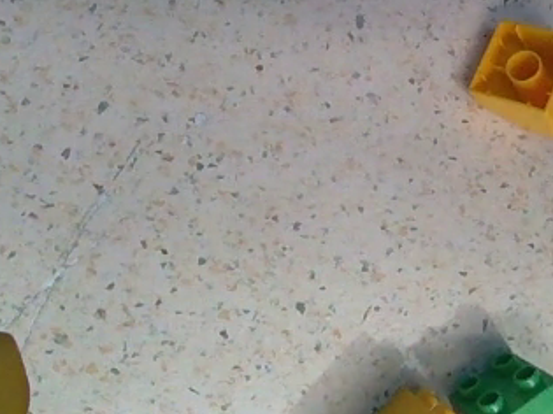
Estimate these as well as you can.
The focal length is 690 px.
<question>Depth reading at the single yellow lego located at (529,74)?
[a] 14.3 cm [b] 41.7 cm [c] 24.4 cm</question>
<answer>c</answer>
<question>What is the direct line distance between the point at (234,290) and the single yellow lego located at (529,74)?
[a] 8.7 cm [b] 13.3 cm</question>
<answer>b</answer>
<question>Estimate the distance between the camera and the point at (6,409).
[a] 3.1 cm [b] 9.8 cm [c] 5.6 cm [d] 17.4 cm</question>
<answer>b</answer>
